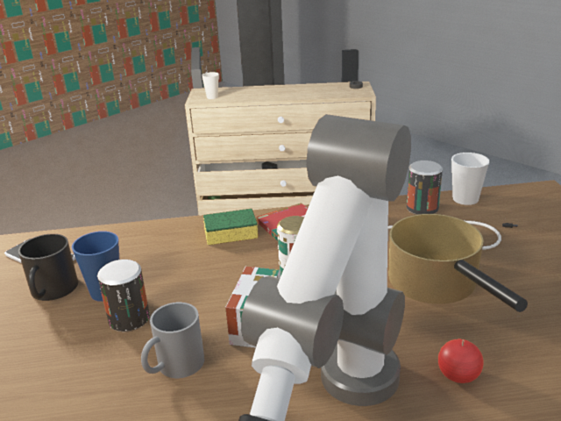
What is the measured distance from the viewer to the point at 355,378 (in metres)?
0.896

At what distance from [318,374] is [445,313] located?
0.899 ft

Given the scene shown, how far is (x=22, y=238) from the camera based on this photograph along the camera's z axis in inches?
54.03

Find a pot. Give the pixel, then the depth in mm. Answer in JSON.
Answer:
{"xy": [441, 274], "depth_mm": 1065}

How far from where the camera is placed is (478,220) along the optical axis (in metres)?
1.353

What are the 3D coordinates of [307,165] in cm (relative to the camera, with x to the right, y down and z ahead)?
(3.2, -5.5, 72.8)

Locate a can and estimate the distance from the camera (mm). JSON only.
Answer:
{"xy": [124, 295], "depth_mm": 1025}

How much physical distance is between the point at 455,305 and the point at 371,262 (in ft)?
1.237

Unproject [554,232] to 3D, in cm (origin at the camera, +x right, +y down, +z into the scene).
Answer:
(59.0, 4.8, 129.4)

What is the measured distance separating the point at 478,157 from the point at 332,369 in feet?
2.419

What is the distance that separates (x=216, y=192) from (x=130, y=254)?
153.0 cm

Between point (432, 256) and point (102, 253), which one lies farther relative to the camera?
point (432, 256)

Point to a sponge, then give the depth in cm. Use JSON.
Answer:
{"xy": [230, 226], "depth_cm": 130.0}

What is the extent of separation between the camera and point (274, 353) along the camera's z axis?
0.710 m

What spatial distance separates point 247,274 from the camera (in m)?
1.067

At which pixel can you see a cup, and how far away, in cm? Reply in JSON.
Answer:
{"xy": [95, 260], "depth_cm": 109.2}

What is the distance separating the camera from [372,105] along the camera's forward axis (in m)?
2.710

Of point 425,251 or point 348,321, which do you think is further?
point 425,251

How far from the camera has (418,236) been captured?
1217 mm

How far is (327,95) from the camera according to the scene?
9.000 feet

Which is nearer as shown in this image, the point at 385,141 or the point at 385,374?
the point at 385,141
